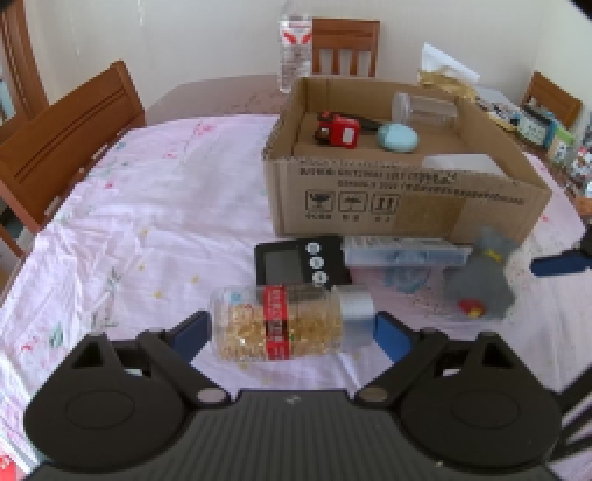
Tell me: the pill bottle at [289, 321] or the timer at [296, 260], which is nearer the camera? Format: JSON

{"answer": "pill bottle"}

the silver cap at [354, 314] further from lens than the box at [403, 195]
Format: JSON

{"answer": false}

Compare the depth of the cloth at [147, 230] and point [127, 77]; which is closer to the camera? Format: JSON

{"answer": "cloth at [147, 230]"}

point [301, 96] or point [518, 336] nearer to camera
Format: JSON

{"answer": "point [518, 336]"}

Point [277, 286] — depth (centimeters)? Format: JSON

{"answer_cm": 14.5}

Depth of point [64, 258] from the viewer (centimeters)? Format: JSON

{"answer_cm": 21.8}

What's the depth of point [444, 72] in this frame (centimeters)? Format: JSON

{"answer_cm": 40.9}

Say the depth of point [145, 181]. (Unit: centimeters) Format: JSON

{"answer_cm": 29.3}

